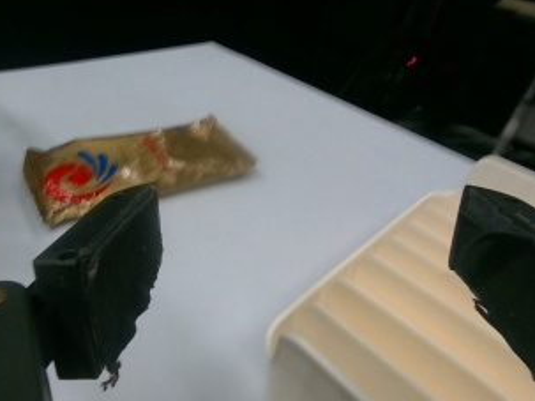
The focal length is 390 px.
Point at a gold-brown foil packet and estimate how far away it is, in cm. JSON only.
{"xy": [189, 156], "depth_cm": 36.0}
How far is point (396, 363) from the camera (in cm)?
19.5
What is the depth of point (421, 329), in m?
0.215
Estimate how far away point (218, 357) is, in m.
0.230
